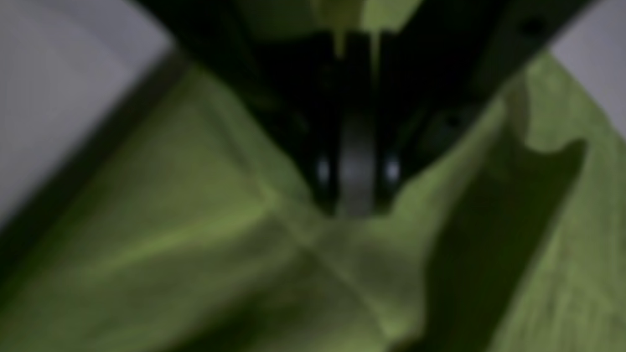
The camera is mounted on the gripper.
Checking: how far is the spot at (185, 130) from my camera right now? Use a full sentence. The spot at (185, 130) appears at a camera distance of 4.0 inches.
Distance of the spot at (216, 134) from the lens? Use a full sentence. The picture puts the spot at (216, 134) at a depth of 4.1 inches.
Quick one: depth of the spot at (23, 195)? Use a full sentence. The spot at (23, 195) appears at a camera distance of 3.4 inches.
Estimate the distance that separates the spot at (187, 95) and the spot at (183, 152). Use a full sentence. The distance from the spot at (187, 95) to the spot at (183, 152) is 0.5 inches.
